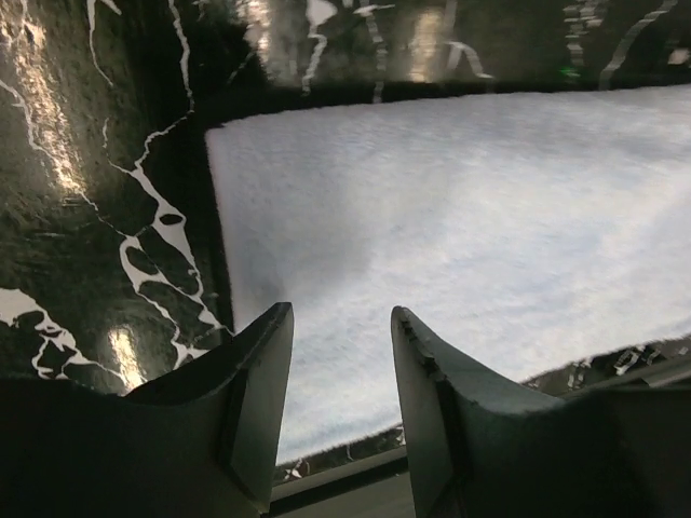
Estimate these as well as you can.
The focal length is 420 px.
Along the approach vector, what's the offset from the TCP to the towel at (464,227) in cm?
roughly 4.8 cm
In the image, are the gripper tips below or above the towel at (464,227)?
below
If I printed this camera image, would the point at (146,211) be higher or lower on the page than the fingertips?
higher
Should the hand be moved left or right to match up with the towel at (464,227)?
right
